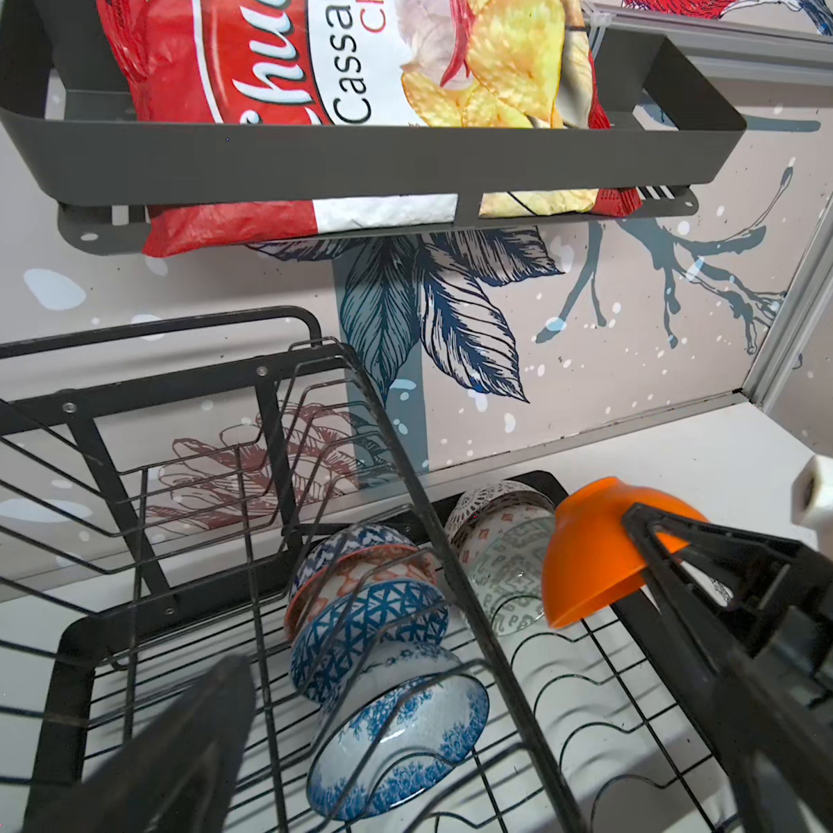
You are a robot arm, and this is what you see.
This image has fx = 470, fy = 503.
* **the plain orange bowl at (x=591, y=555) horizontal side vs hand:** right
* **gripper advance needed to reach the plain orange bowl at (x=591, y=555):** 13 centimeters
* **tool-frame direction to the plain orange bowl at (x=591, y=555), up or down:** down
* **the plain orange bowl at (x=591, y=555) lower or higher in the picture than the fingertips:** higher
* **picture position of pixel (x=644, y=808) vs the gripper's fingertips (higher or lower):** lower
